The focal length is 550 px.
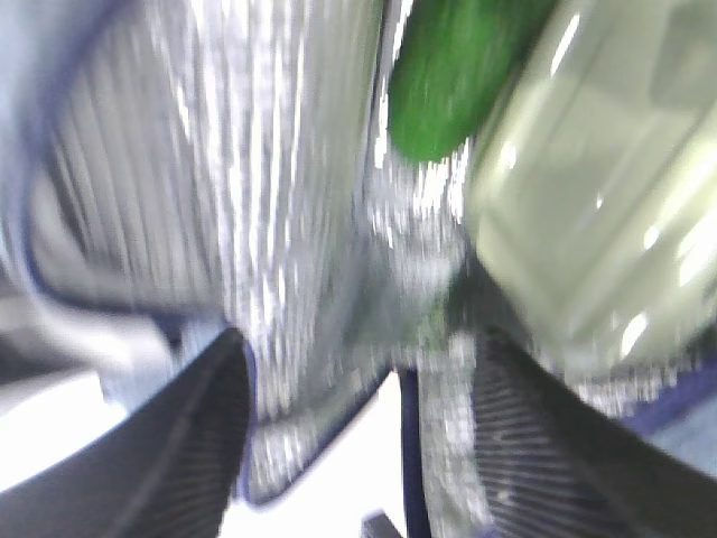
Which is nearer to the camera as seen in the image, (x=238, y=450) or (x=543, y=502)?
(x=543, y=502)

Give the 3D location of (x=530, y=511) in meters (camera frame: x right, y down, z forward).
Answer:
(0.025, 0.039, 0.083)

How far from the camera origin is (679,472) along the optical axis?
68mm

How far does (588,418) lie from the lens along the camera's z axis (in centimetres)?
8.1

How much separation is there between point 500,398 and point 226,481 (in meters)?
0.051

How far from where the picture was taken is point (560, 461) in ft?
0.241

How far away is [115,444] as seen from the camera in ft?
0.250

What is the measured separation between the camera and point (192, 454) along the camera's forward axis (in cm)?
8.0

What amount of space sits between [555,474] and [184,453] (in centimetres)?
5.0

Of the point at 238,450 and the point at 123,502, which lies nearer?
the point at 123,502

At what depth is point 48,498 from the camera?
62 mm

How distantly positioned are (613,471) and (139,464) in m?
0.059

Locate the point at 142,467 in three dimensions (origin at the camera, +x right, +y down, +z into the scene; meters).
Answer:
(-0.027, 0.027, 0.069)

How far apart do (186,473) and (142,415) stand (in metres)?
0.011

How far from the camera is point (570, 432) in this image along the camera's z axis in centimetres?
7.9

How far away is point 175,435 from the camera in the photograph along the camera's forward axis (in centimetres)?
7.7

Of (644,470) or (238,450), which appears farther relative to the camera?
(238,450)

